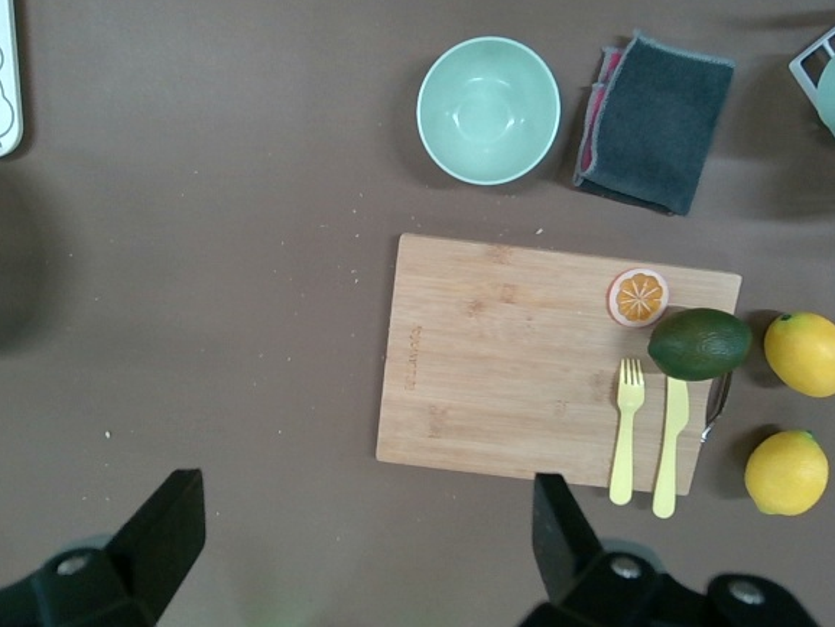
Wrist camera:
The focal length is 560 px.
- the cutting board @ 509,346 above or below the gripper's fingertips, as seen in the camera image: above
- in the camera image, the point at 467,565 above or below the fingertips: below
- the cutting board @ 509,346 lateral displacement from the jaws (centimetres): right by 11
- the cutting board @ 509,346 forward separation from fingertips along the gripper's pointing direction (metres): 0.38
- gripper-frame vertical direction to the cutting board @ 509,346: down
